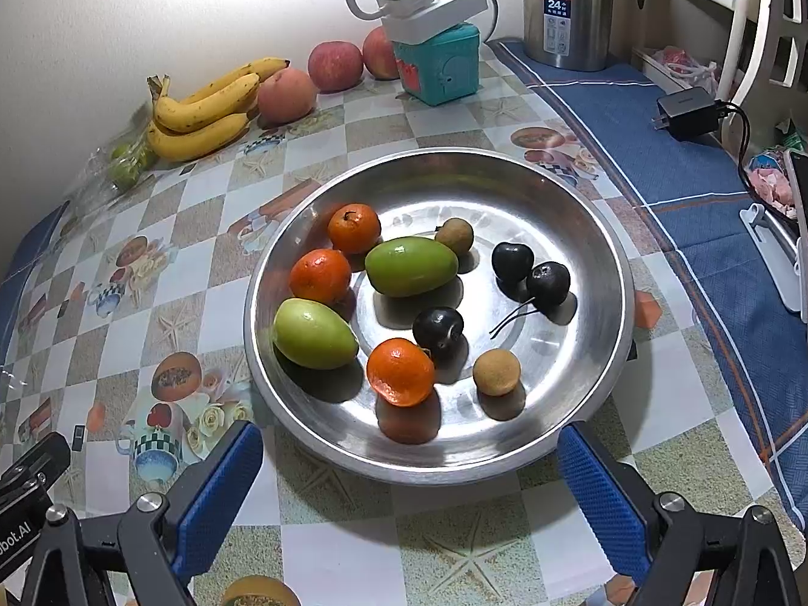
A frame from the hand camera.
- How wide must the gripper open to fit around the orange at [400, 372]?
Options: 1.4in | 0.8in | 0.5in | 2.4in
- 1.4in
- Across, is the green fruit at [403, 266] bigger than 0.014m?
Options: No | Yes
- Yes
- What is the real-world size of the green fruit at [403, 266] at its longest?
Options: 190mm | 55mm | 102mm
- 55mm
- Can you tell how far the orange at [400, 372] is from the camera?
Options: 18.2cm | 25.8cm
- 18.2cm
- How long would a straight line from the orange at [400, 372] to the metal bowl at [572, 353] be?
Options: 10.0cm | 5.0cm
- 10.0cm
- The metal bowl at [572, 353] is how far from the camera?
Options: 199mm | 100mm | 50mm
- 199mm
